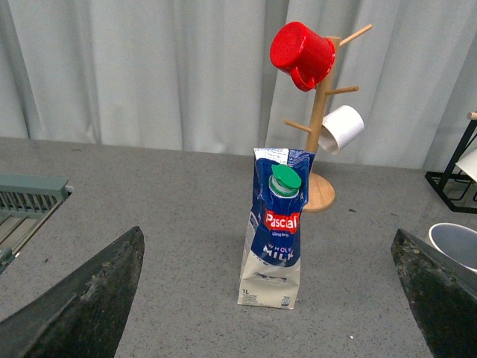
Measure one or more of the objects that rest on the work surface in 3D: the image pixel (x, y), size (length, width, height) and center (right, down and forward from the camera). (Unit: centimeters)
blue milk carton: [270, 266]; [7.9, 6.9, 20.0]; [3.8, 7.6, 34.3] cm

